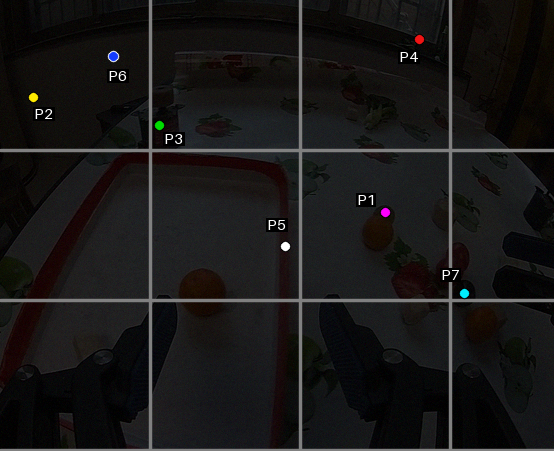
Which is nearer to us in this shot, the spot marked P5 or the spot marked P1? The spot marked P5
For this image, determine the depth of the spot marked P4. ~112.3 cm
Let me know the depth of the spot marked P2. ~122.2 cm
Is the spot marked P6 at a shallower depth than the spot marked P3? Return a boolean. False
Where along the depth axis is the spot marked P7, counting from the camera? ~24.2 cm
